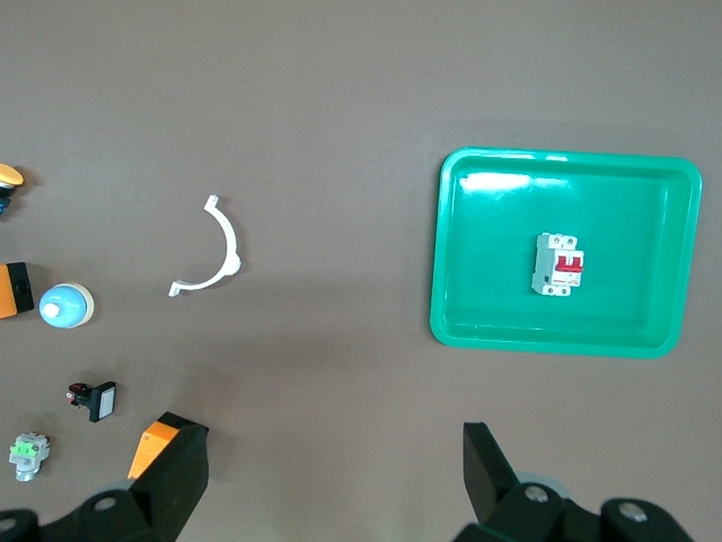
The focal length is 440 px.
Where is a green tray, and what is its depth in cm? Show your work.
Position in the image: (630, 208)
Endpoints: (435, 244), (691, 259)
Span in the image = √((691 - 435)² + (259 - 244)²) = 256 px
Real span ≈ 32.9 cm
Depth = focal length × real span / span in the image = 440 × 32.9 / 256 = 56.5 cm
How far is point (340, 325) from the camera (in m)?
0.620
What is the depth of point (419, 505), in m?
0.651
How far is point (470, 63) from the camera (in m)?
0.568
